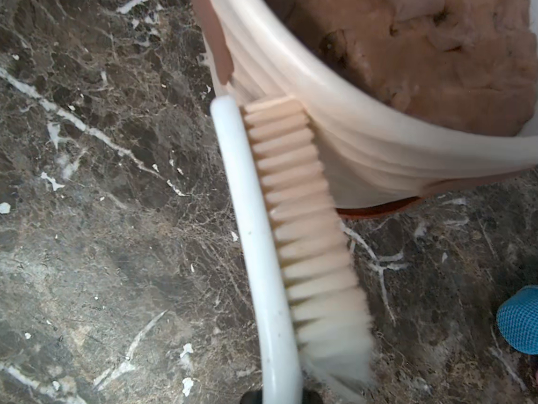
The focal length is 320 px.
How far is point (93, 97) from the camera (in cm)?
24.7
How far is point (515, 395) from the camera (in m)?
0.28
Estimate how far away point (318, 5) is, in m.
0.15
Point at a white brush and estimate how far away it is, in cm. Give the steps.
Position in the image: (310, 308)
Endpoints: (270, 99), (319, 380)
Size in pixels = sqrt((319 - 270)**2 + (380 - 99)**2) = 285 px
True size ~ 7.8 cm
Distance from the camera = focal length * true size / size in pixels = 320 * 7.8 / 285 = 8.8 cm
